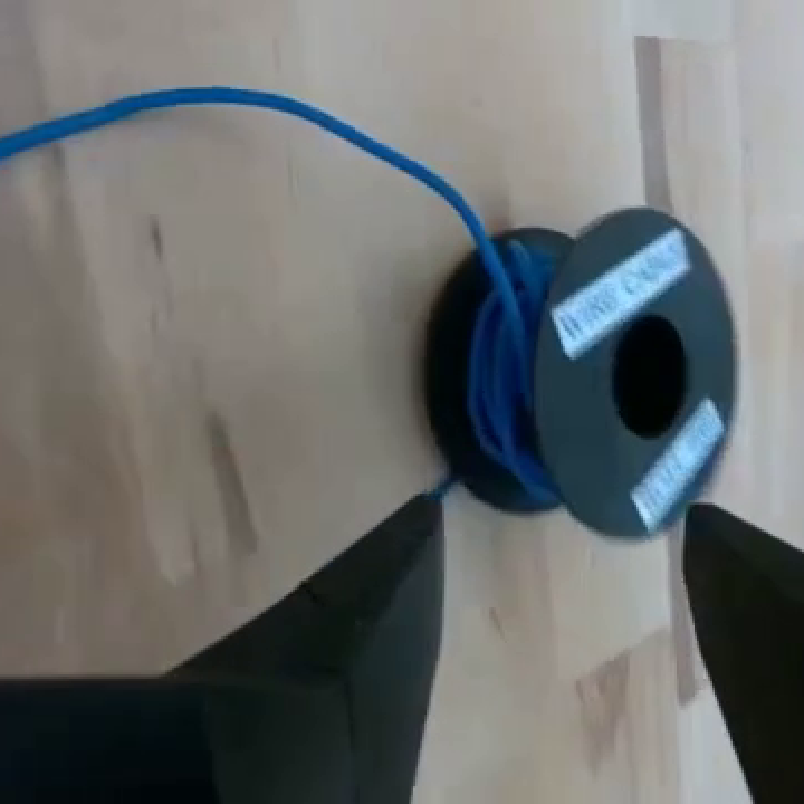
**Question:** Which sideways direction is away from the small spool for the gripper, left or right?
(1) left (2) right
**Answer:** 1

**Question:** The small spool doesn't move. Which way, right or left, does the dark disc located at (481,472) need to travel in the image to reach it?
(1) left (2) right
**Answer:** 2

